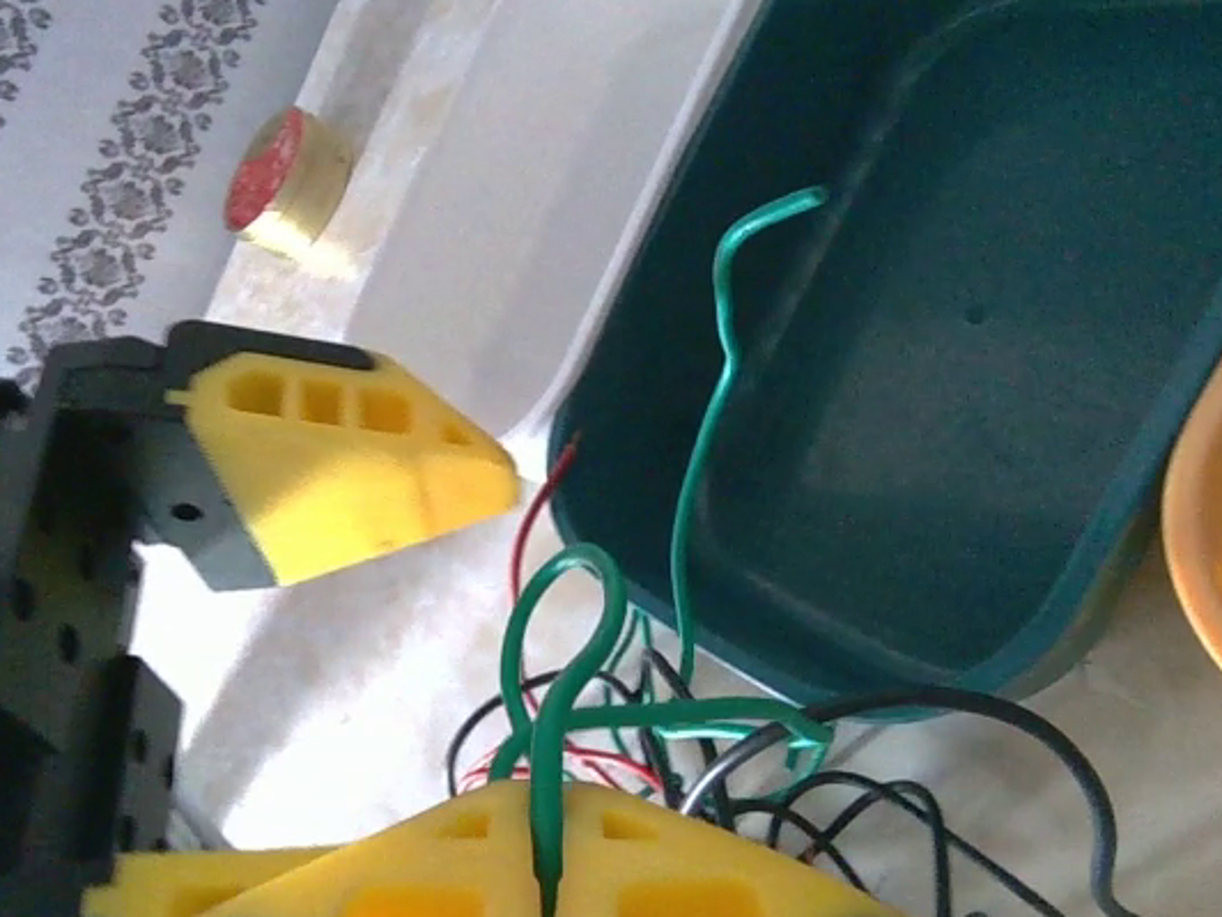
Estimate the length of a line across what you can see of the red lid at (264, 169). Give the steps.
Physical size ≈ 9.2 cm
Endpoints: (230, 227), (300, 111)
Size in the image = √((300 - 230)² + (227 - 111)²) = 135 px
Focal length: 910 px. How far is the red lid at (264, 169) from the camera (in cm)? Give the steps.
Depth = focal length · physical size / size in the image = 910 · 9.2 / 135 = 62.0 cm
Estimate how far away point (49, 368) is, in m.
0.160
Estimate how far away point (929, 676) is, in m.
0.248
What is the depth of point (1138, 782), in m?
0.211
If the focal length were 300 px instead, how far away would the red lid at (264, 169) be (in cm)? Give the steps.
Depth = focal length · physical size / size in the image = 300 · 9.2 / 135 = 20.4 cm
